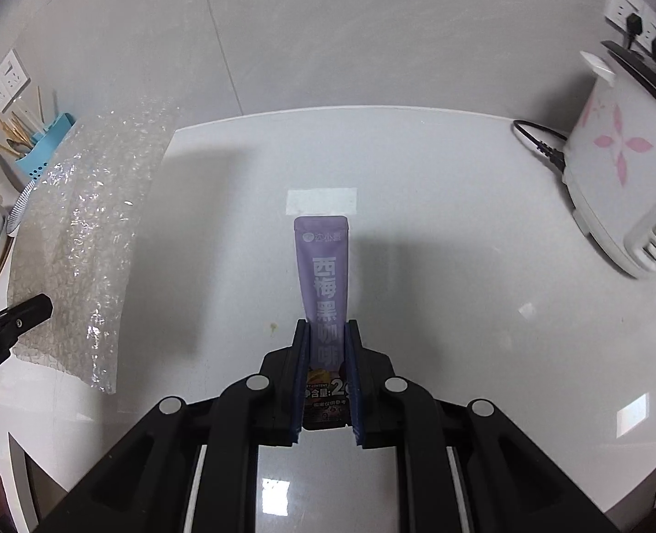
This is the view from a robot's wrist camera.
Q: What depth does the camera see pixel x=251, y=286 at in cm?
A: The camera is 24.0cm from pixel x=251, y=286.
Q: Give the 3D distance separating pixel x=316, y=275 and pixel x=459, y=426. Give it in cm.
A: roughly 9.1cm
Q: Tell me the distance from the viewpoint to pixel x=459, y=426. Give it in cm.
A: The depth is 6.3cm.
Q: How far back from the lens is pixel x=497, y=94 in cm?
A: About 29.3cm.
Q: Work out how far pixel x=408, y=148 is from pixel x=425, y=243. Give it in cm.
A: I get 13.1cm.
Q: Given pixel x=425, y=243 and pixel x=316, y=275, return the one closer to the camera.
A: Pretty sure it's pixel x=316, y=275.
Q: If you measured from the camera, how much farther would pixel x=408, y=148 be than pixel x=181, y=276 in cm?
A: Pixel x=408, y=148 is 5.1cm farther back.
